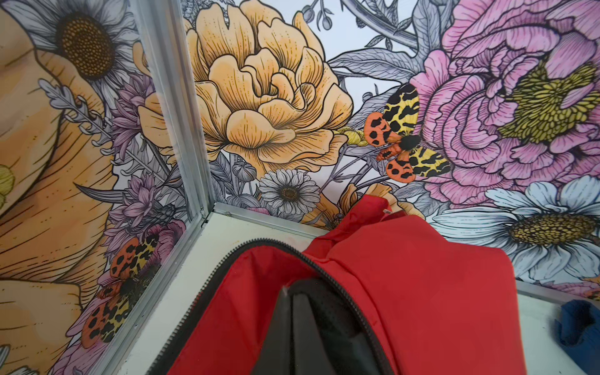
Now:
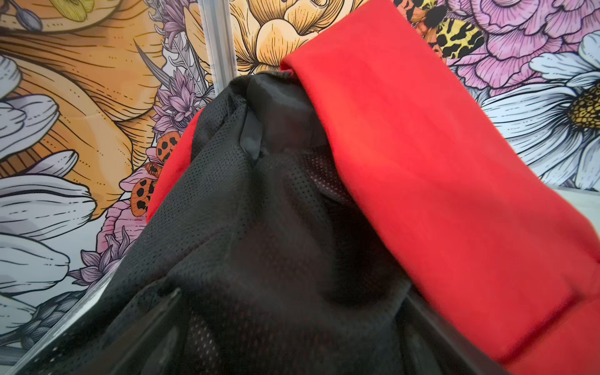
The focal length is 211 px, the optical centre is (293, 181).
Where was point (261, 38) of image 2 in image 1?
[232, 122]
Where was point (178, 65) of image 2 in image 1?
[134, 171]
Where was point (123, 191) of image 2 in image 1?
[71, 337]
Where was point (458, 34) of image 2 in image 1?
[429, 159]
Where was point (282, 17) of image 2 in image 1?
[256, 109]
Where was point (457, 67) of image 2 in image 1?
[424, 182]
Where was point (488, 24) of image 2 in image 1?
[456, 158]
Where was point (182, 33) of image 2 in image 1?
[137, 135]
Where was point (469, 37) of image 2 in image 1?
[437, 164]
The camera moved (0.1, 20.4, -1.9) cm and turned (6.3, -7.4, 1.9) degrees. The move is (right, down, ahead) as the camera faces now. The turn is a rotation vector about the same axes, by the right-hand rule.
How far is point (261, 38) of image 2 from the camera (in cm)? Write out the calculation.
Same point in image 1: (232, 122)
Lens distortion: small, but non-square pixels can throw off triangulation
Depth by eye ≈ 40.2 cm
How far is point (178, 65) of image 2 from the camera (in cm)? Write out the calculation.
Same point in image 1: (134, 171)
Lens distortion: small, but non-square pixels can throw off triangulation
Depth by eye ≈ 34.1 cm
